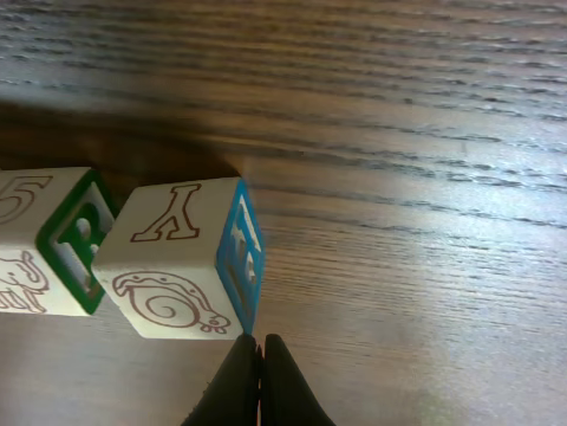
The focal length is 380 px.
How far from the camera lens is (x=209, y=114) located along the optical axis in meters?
0.088

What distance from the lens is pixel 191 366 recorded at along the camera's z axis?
0.575 feet

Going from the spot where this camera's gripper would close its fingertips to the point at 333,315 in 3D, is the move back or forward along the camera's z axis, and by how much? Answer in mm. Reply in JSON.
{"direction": "forward", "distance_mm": 41}

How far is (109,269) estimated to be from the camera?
0.271 feet

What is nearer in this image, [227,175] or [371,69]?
[371,69]

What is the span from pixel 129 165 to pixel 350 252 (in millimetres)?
67

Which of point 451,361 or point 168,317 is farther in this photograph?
point 451,361

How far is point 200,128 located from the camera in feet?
0.298

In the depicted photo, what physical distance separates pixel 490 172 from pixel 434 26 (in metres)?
0.037

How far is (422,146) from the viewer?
89mm

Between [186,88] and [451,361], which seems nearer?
[186,88]

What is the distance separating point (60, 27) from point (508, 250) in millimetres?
122

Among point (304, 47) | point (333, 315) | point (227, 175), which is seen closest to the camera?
point (304, 47)

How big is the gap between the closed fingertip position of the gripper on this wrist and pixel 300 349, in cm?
6.4

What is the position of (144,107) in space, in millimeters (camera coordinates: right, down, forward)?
(-33, -25, 88)

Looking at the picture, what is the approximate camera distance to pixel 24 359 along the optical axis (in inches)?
7.64

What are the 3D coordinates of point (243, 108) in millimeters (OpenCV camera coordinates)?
(-9, -24, 86)

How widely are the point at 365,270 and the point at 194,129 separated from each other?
0.065 m

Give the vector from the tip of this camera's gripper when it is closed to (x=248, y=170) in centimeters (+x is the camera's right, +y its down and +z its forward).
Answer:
(-0.2, -4.5, 0.3)

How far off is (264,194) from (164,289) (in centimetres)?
3.6

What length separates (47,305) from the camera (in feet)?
0.317

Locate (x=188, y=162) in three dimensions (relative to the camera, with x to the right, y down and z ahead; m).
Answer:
(-0.025, -0.013, 0.098)

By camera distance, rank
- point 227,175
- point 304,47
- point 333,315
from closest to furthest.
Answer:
point 304,47 → point 227,175 → point 333,315

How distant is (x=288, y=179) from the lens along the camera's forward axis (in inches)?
3.88

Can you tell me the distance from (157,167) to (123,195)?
17mm

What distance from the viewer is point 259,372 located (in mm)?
80

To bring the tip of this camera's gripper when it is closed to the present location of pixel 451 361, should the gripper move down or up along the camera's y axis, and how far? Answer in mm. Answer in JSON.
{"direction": "down", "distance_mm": 21}
